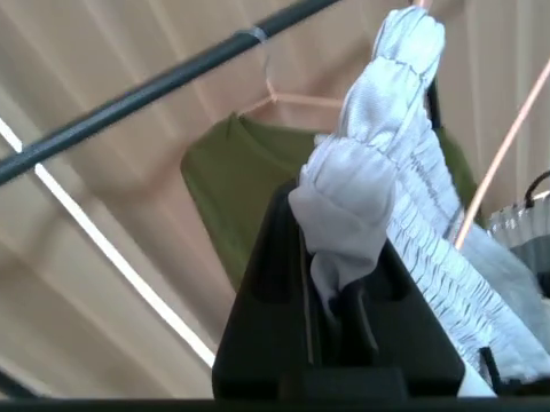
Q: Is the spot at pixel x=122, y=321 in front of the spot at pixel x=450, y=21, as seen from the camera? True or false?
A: true
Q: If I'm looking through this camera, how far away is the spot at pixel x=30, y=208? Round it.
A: It's about 48 cm away.
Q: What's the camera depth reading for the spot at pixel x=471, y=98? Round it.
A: It's 86 cm away.
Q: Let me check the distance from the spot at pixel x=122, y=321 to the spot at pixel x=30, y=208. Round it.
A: It's about 24 cm.
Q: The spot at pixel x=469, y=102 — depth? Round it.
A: The spot at pixel x=469, y=102 sits about 86 cm away.
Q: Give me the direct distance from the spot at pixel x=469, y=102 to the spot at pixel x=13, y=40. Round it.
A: Around 87 cm.
